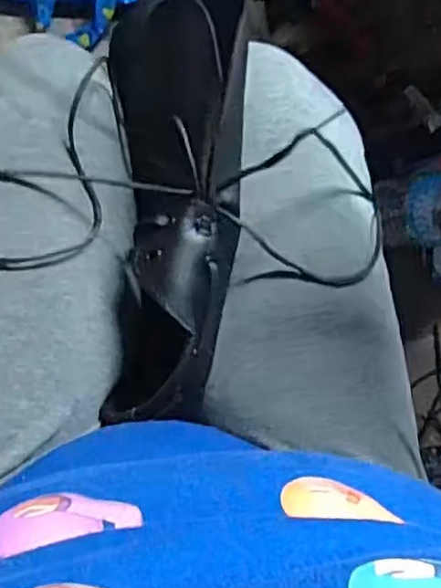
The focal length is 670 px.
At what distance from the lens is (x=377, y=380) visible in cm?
36.2

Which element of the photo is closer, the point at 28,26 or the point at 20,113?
the point at 20,113

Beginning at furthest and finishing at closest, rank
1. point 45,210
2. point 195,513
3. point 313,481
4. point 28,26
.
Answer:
point 28,26 > point 45,210 > point 313,481 > point 195,513

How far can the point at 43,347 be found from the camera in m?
0.321

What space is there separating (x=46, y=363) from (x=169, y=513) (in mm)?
127

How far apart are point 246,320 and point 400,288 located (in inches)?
20.83

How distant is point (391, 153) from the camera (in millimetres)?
822

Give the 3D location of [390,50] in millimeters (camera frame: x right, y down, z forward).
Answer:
(179, -255, 775)

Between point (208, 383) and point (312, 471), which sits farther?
point (208, 383)

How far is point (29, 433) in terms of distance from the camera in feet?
1.022

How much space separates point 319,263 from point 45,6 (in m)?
0.540

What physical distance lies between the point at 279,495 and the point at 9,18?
698 mm

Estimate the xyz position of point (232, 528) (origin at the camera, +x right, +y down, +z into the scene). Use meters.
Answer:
(0.004, 0.077, 0.213)

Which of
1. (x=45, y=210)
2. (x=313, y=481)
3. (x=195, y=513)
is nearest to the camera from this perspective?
(x=195, y=513)

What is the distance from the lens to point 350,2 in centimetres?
77.1

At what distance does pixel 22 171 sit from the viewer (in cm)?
33.5

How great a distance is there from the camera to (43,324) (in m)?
0.322

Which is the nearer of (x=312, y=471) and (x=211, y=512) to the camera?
(x=211, y=512)

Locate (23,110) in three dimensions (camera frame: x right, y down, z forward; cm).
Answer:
(-9.8, -9.0, 34.1)

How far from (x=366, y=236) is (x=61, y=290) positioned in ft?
0.551

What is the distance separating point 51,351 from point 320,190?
163 mm

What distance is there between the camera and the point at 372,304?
14.83 inches

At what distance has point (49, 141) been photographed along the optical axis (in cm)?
34.1
